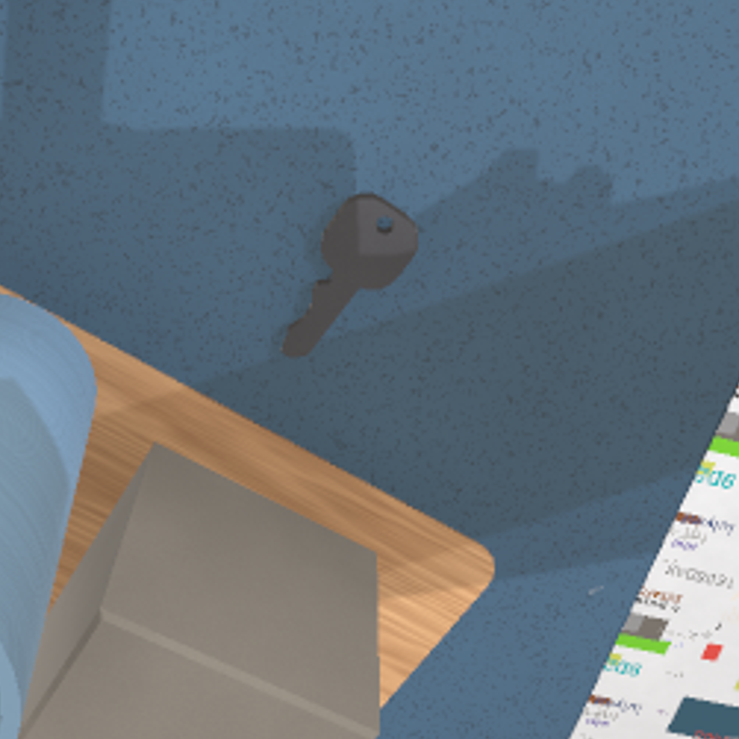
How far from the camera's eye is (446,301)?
0.803 feet

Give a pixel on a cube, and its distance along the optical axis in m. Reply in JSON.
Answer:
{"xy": [195, 684], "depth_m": 0.213}

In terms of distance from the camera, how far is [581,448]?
263 mm

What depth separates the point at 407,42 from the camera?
0.716 feet

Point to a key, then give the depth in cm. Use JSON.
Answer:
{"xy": [354, 263], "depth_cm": 23.6}

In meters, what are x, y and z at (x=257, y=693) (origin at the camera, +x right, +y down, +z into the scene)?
(-0.022, 0.064, 0.214)

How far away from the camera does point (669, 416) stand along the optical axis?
0.26 m

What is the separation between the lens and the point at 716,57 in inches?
8.65

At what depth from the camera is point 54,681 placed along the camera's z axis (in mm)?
214

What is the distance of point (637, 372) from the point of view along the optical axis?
25.3 cm

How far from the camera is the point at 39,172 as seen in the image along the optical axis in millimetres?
231
